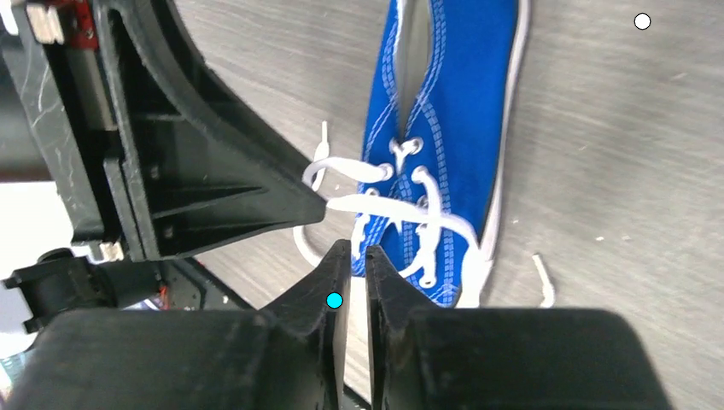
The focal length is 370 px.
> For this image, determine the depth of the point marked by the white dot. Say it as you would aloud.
one hundred seventy-four millimetres
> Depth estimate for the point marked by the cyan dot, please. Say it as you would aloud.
eighty-six millimetres
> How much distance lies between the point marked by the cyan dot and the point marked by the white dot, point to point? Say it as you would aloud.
one hundred ninety-eight millimetres
